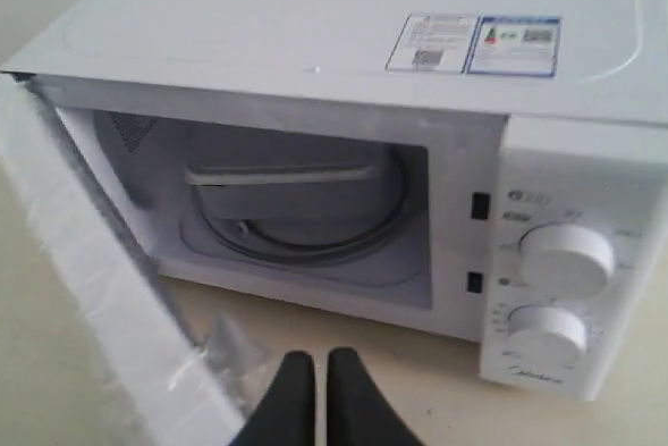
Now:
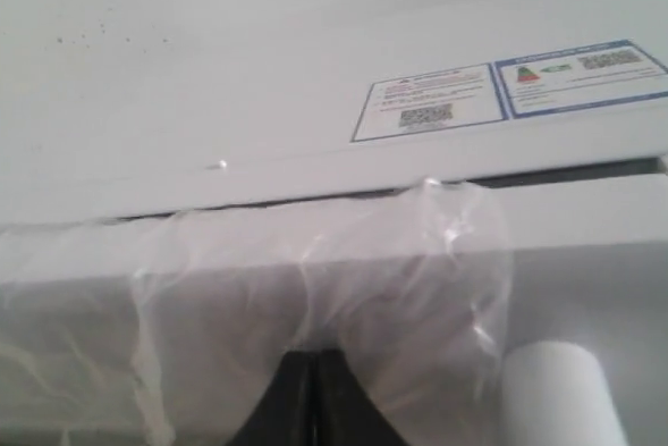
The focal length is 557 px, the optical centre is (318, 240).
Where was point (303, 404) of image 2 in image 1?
on the gripper
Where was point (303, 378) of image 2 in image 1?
on the gripper
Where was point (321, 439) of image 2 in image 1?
on the gripper
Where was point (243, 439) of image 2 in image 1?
on the gripper
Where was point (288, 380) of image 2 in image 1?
on the gripper
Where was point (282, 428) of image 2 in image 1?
on the gripper
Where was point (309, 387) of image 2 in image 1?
on the gripper
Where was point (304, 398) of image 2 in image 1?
on the gripper
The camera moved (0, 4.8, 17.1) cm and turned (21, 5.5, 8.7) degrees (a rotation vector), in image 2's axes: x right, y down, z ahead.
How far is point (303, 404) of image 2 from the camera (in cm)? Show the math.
Match in image 1: it moves with the camera, so can't triangulate
Depth by eye ≈ 9.2 cm
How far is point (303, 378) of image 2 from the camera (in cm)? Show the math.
Match in image 1: it moves with the camera, so can't triangulate
Depth by eye ≈ 10.0 cm
